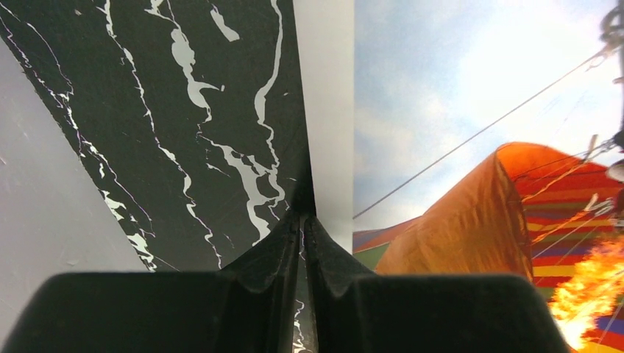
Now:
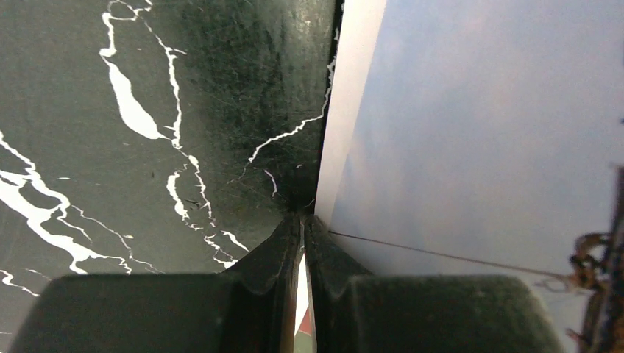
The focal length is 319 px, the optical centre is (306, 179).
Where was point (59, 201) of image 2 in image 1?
[277, 194]
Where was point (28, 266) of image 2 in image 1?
[226, 232]
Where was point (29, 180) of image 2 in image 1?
[268, 173]
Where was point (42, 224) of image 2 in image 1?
[255, 206]
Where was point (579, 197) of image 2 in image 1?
out of view
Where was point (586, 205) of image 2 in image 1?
out of view
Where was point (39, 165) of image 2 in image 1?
[282, 164]
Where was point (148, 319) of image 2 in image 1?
on the gripper
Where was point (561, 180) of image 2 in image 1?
out of view
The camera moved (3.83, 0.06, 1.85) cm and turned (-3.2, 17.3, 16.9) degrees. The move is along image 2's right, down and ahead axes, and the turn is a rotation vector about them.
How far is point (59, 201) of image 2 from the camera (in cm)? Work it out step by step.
Same point in image 1: (277, 194)
Lens distortion: small
With the camera's turn undone = (277, 194) rotated by (3.2, -17.3, -16.9) degrees = (179, 200)
Parallax in x = 179 - 59 = 120 px
Pixels from centre = 179 - 306 = -127 px
Depth = (focal length * move right - pixels from centre * move ahead) / parallax = (319 * 3.83 - (-127) * 1.85) / 120 = (1221.77 - (-234.95)) / 120 = 1456.72 / 120 = 12.1 cm
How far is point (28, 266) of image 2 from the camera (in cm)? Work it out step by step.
Same point in image 1: (226, 232)
Lens distortion: small
With the camera's turn undone = (226, 232) rotated by (3.2, -17.3, -16.9) degrees = (134, 258)
Parallax in x = 134 - 28 = 106 px
Pixels from centre = 134 - 306 = -172 px
Depth = (focal length * move right - pixels from centre * move ahead) / parallax = (319 * 3.83 - (-172) * 1.85) / 106 = (1221.77 - (-318.2)) / 106 = 1539.97 / 106 = 14.5 cm
